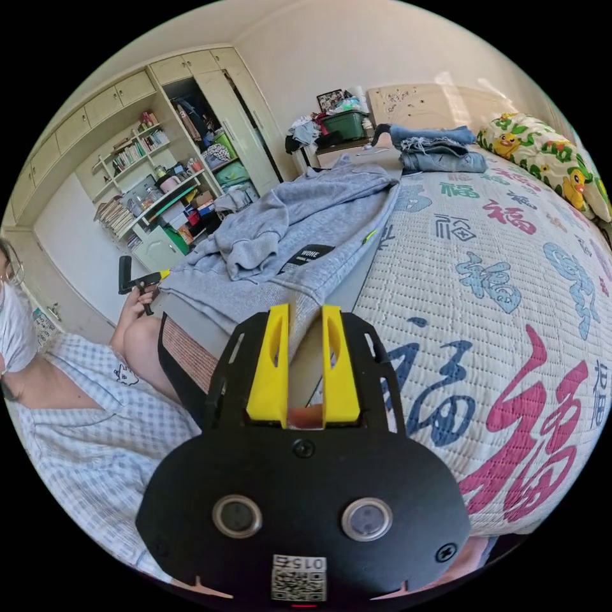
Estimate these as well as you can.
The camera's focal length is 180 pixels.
What's the depth of the surface at column 415, row 431 in this frame? Use a full sentence. The estimated depth of the surface at column 415, row 431 from the camera is 0.114 metres.
Note to self: check how much farther the surface at column 283, row 159 is from the camera than the surface at column 340, row 401. Use a full sentence. Relative to the camera, the surface at column 283, row 159 is deeper than the surface at column 340, row 401 by 2.303 metres.
please estimate depth for the surface at column 168, row 213
Use a full sentence. The camera sees the surface at column 168, row 213 at a depth of 1.790 metres.
Find the depth of the surface at column 411, row 285. Use a full sentence. The depth at the surface at column 411, row 285 is 0.194 metres.
how far apart the surface at column 332, row 391 and the surface at column 283, row 159
Use a full sentence. The surface at column 332, row 391 and the surface at column 283, row 159 sit about 3.406 metres from each other.
the surface at column 332, row 391 or the surface at column 196, row 389 nearer to camera
Use a full sentence. The nearer to the camera, of the surface at column 332, row 391 and the surface at column 196, row 389, is the surface at column 332, row 391.
If you stretched a string from the surface at column 196, row 389 straight to the surface at column 340, row 401, how long would it be? Use a full sentence. Taking depth into account, the surface at column 196, row 389 and the surface at column 340, row 401 are 0.284 metres apart.
What distance separates the surface at column 415, row 431 from the surface at column 411, row 285? Use a full sentence. distance from the surface at column 415, row 431 to the surface at column 411, row 285 is roughly 0.158 metres
